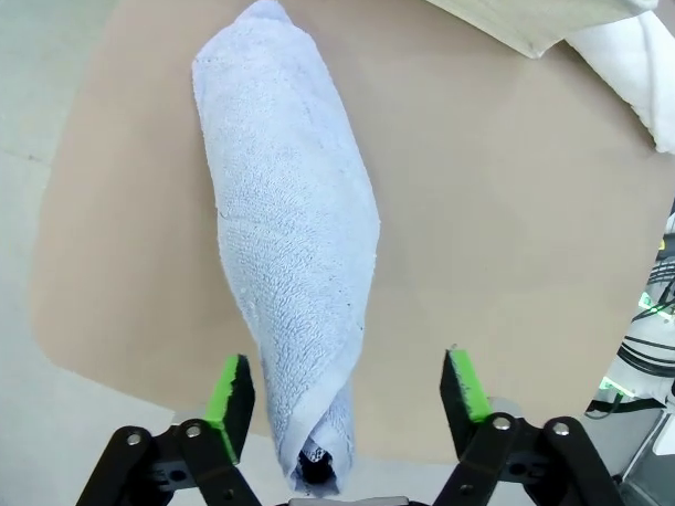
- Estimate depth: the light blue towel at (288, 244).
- About 146 millimeters
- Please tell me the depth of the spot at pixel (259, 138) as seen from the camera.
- About 177 millimeters
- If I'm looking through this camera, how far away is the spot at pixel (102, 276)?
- About 263 millimeters
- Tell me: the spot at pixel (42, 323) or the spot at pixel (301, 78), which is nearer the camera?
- The spot at pixel (301, 78)
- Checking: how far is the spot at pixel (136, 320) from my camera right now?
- About 276 millimeters
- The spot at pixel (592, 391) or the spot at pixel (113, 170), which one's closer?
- The spot at pixel (113, 170)
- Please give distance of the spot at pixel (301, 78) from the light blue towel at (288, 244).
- About 111 millimeters
